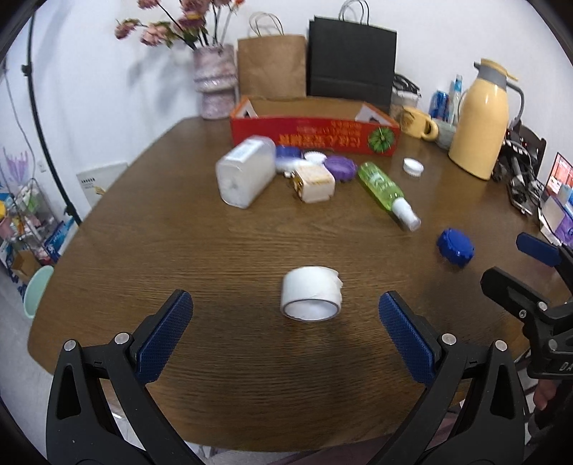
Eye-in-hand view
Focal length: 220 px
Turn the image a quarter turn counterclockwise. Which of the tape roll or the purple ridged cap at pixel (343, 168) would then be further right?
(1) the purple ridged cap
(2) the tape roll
(2) the tape roll
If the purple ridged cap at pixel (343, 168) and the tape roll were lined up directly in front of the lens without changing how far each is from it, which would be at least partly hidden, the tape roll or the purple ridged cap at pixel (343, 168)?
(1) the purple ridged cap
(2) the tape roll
(1) the purple ridged cap
